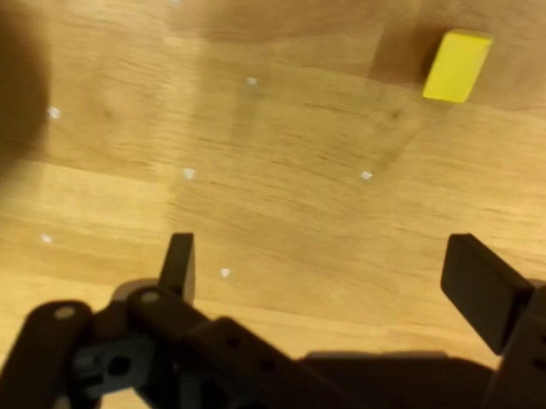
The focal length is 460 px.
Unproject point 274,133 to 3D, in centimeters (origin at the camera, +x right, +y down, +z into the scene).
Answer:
(0.0, -3.6, 23.8)

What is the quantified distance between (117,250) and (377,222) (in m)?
0.15

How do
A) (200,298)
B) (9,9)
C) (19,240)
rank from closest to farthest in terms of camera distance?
1. (9,9)
2. (19,240)
3. (200,298)

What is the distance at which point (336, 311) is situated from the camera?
0.30 meters

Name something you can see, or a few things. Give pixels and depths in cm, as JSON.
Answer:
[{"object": "table", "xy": [289, 190], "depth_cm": 25.6}, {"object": "lone yellow block", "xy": [457, 65], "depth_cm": 20.9}]

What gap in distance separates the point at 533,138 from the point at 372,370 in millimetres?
208

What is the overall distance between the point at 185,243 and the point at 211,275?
0.14m

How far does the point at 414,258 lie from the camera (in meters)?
0.29

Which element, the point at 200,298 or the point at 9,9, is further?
the point at 200,298

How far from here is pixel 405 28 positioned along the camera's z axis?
0.22m

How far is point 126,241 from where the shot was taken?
26.2 centimetres

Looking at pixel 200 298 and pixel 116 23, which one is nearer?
pixel 116 23

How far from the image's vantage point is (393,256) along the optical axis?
0.28 metres

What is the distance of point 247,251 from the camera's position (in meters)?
0.27

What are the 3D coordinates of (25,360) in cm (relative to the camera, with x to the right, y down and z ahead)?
(-4.8, 3.0, 8.7)

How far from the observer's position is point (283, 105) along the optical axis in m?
0.23

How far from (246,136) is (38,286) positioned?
0.520ft

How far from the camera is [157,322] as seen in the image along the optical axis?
4.02 inches
